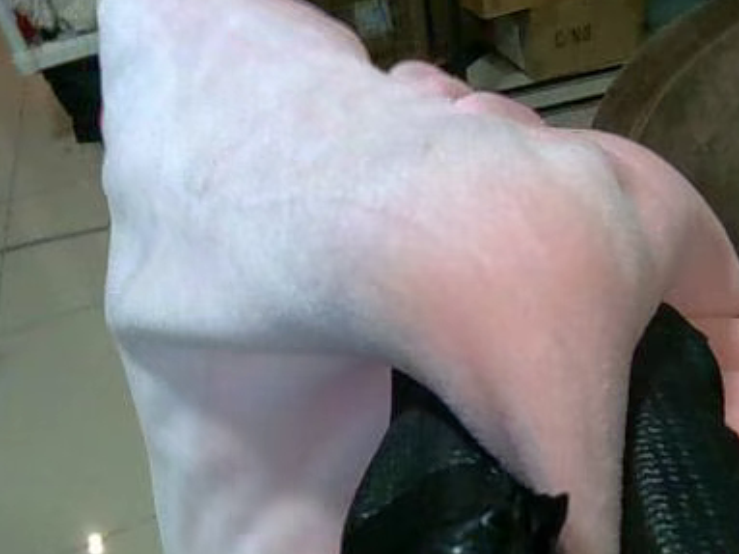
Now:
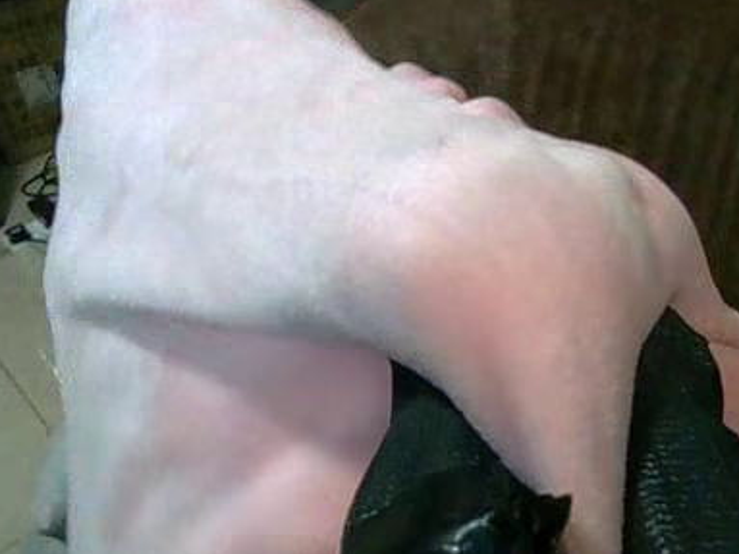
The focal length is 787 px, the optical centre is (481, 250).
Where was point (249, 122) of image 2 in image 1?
moved
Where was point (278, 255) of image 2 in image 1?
moved
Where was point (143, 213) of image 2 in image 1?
moved
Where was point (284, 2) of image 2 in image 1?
moved
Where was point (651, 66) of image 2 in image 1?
out of view
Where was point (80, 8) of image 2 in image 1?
moved
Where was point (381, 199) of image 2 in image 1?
moved
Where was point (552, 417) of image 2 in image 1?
moved
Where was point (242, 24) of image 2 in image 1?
moved
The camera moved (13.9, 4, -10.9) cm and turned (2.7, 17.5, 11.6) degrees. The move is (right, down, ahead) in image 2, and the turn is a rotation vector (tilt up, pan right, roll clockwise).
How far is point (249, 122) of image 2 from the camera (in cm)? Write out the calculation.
In image 1: it moved, so can't triangulate
Estimated depth: about 11.5 cm
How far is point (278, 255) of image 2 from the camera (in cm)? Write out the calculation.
In image 1: it moved, so can't triangulate
Estimated depth: about 8.4 cm
